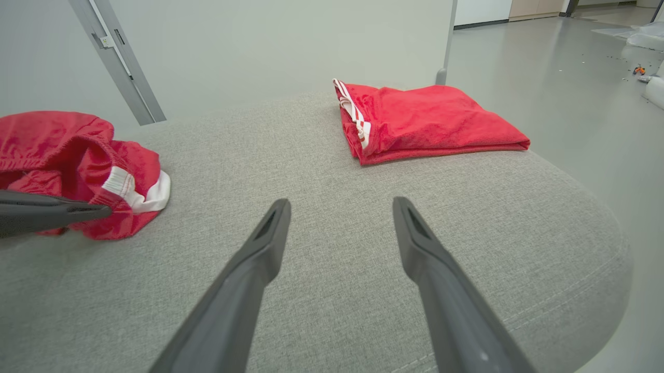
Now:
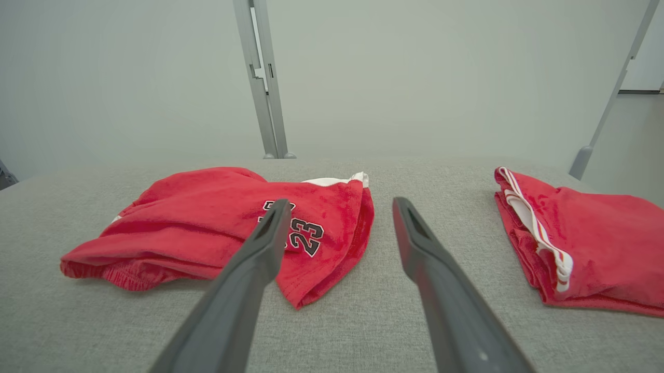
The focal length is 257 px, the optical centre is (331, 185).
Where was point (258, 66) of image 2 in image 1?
[103, 34]
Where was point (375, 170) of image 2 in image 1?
[242, 110]
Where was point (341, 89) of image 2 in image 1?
[207, 46]
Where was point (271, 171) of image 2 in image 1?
[134, 133]
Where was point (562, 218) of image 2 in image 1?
[376, 106]
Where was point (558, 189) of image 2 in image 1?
[379, 89]
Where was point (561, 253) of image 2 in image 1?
[362, 123]
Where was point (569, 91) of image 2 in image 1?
[415, 22]
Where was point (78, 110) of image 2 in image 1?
out of view
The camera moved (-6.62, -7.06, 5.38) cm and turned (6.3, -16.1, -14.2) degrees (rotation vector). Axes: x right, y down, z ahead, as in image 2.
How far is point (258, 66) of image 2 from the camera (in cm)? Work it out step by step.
Same point in image 1: (103, 34)
Lens distortion: too large to triangulate
Depth by eye ≈ 68.9 cm
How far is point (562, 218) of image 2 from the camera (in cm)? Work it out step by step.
Same point in image 1: (376, 106)
Lens distortion: too large to triangulate
Depth by eye ≈ 24.8 cm
